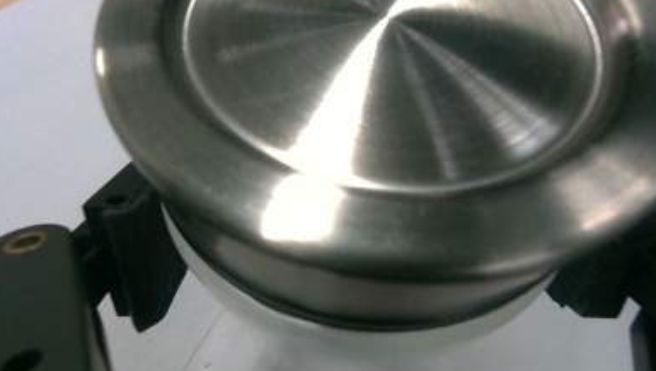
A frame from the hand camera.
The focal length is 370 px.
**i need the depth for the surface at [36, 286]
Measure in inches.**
2.3 in

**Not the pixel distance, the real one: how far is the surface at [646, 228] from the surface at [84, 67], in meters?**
0.325 m

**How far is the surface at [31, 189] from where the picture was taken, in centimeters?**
21.1 cm

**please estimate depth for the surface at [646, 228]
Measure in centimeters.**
6.9 cm

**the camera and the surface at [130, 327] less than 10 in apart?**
Yes

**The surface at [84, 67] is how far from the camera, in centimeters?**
26.9 cm

